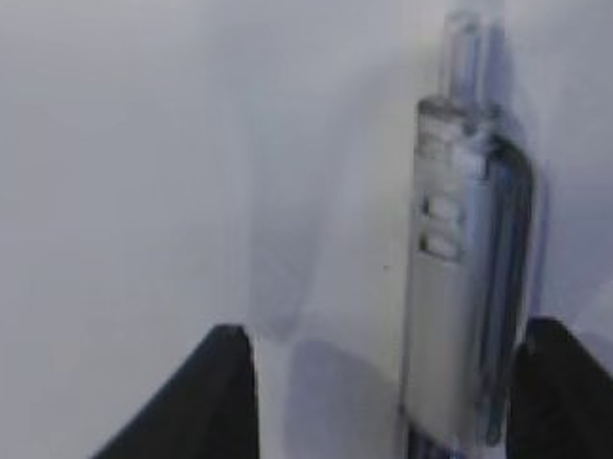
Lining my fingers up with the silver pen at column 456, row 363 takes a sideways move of 1.0 centimetres to the right.
